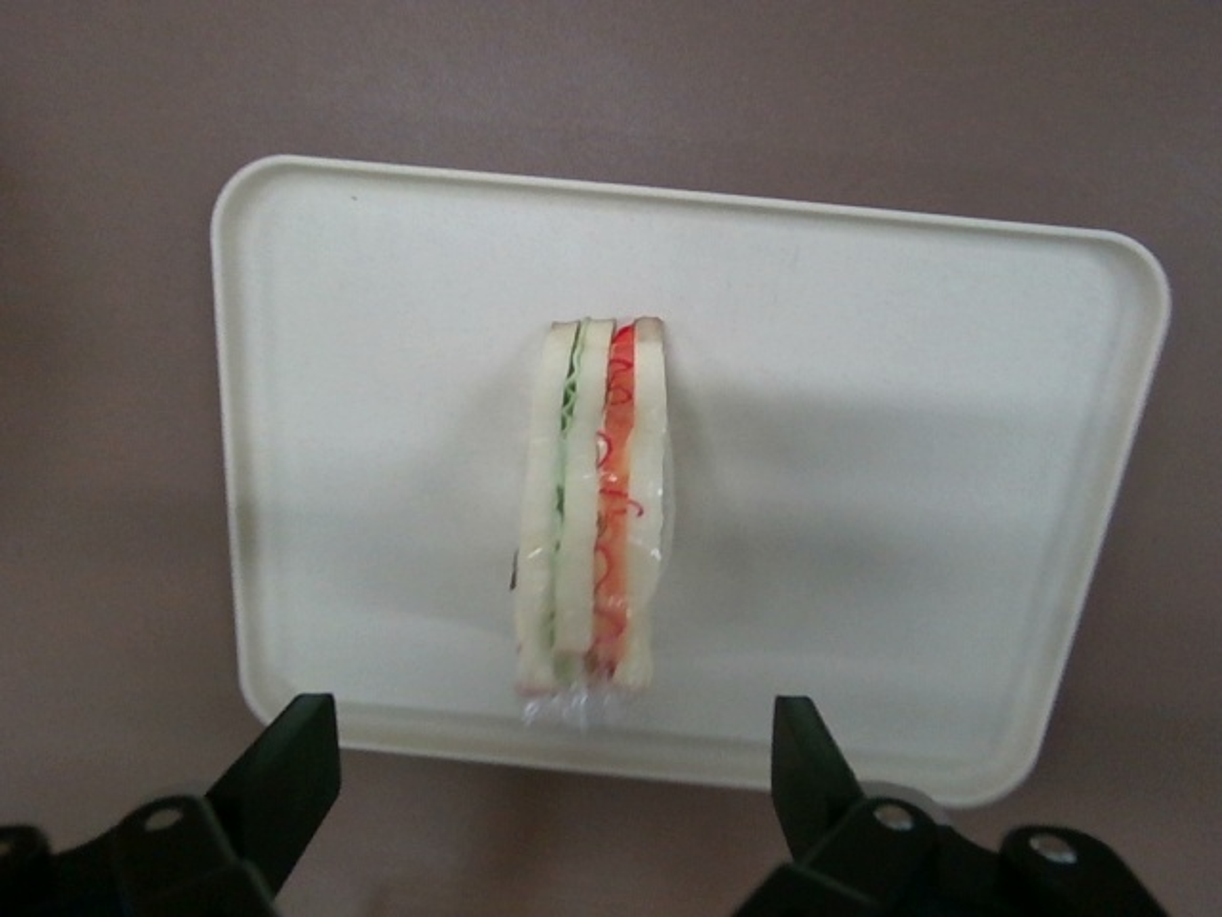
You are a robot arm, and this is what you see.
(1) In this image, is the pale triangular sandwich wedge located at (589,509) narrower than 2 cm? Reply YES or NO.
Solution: NO
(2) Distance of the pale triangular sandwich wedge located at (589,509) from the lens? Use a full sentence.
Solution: Measured from the camera, the pale triangular sandwich wedge located at (589,509) is 25.8 cm away.
